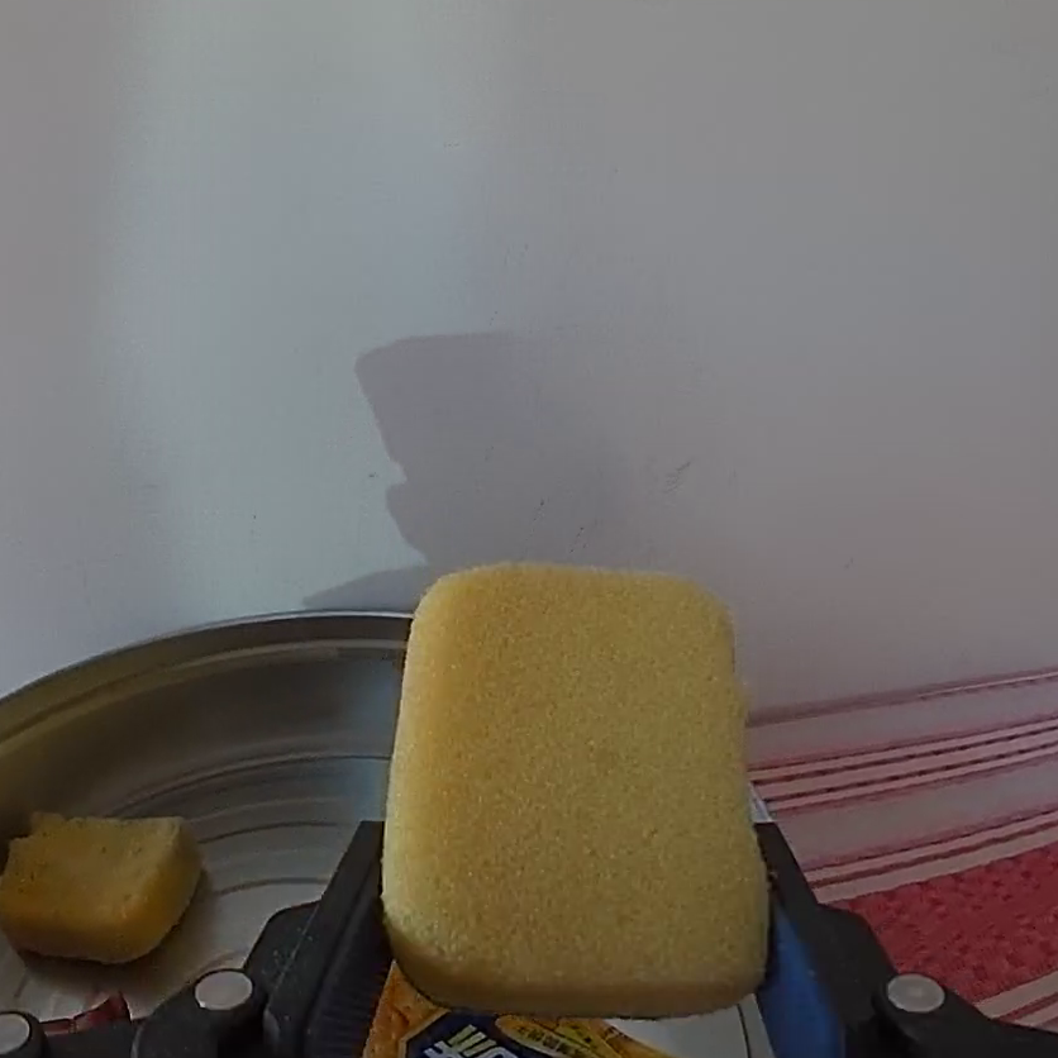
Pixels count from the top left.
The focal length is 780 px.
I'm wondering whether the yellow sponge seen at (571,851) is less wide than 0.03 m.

nope

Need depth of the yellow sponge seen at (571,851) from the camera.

10.1 cm

